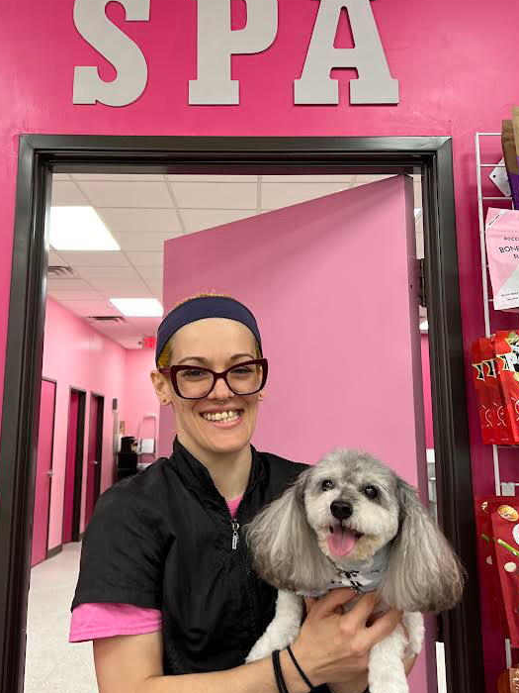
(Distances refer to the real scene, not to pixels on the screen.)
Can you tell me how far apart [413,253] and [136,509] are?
4.05 feet

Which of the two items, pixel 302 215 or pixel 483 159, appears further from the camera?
pixel 302 215

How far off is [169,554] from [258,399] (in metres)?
0.32

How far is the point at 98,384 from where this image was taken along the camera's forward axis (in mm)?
10272

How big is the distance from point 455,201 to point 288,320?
2.49 feet

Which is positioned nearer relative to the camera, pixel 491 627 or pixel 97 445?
pixel 491 627

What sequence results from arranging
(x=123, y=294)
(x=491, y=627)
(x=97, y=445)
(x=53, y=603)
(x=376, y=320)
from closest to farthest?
1. (x=491, y=627)
2. (x=376, y=320)
3. (x=53, y=603)
4. (x=123, y=294)
5. (x=97, y=445)

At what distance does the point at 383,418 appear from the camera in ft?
7.09

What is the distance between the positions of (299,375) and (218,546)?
45.6 inches

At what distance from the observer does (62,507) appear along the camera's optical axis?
29.0ft

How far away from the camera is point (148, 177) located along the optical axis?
14.7 feet

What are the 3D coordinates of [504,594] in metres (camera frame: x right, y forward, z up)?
(0.54, 1.58, -0.54)

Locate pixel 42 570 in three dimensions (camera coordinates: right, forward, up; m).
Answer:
(-2.31, 7.60, -2.37)

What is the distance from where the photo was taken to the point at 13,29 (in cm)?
193

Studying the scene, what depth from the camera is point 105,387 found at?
421 inches

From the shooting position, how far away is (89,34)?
6.26ft

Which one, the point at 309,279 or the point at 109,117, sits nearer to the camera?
the point at 109,117

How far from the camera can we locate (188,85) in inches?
75.1

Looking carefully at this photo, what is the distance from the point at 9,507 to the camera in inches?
69.8

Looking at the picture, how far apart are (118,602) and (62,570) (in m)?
7.05

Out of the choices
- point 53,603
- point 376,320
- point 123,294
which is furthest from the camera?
point 123,294

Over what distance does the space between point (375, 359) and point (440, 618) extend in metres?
0.75

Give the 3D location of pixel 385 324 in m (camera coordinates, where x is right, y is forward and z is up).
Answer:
(0.39, 2.17, 0.07)
